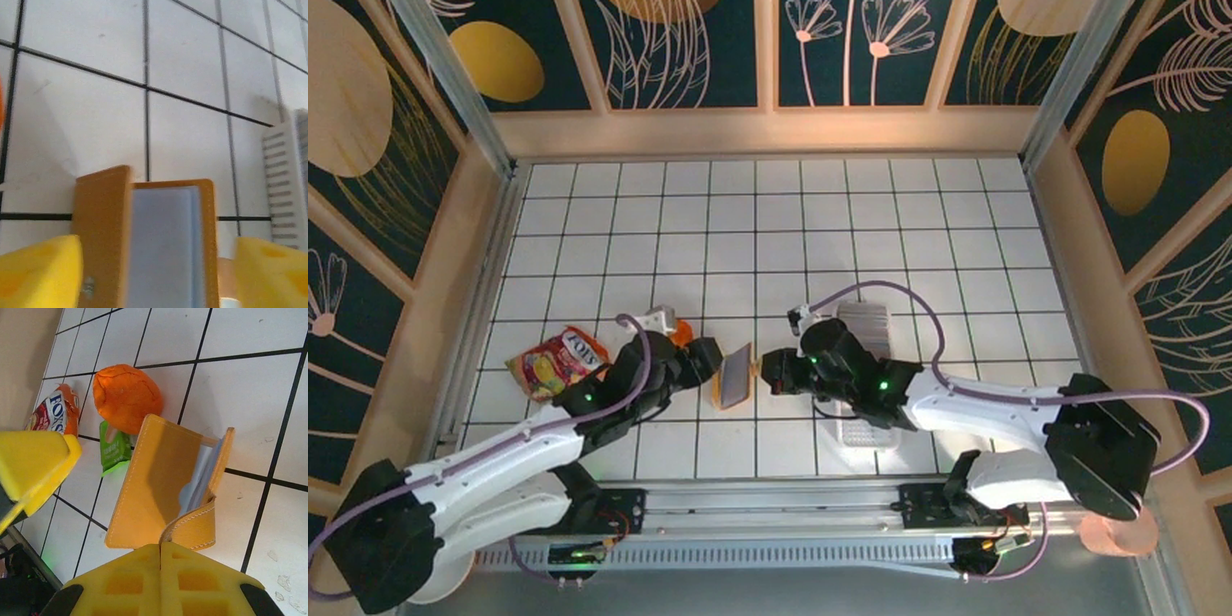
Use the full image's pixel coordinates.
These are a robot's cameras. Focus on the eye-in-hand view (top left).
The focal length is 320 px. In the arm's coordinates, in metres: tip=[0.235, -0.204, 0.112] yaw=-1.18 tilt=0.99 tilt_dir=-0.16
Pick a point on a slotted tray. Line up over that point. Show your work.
Slotted tray: at (281, 183)
Going straight down, the gripper lands at: (32, 247)
Gap right in the image ≈ 0.226 m
Gap up in the image ≈ 0.058 m
Image right, in the arm's axes = (cos(yaw), sin(yaw)) = (cos(-1.18), sin(-1.18)) = (0.381, -0.925)
Image up, in the arm's axes = (-sin(yaw), cos(yaw)) = (0.925, 0.381)
Move = gap right · image right + gap up · image up = 0.226 · (0.381, -0.925) + 0.058 · (0.925, 0.381) = (0.140, -0.187) m
New position = tip + move = (0.235, -0.204) + (0.140, -0.187) = (0.375, -0.391) m
Distance to move = √(0.140² + (-0.187)²) = 0.234 m
Lined up before moving (within 0.02 m)? 0.234 ≥ 0.02, so no
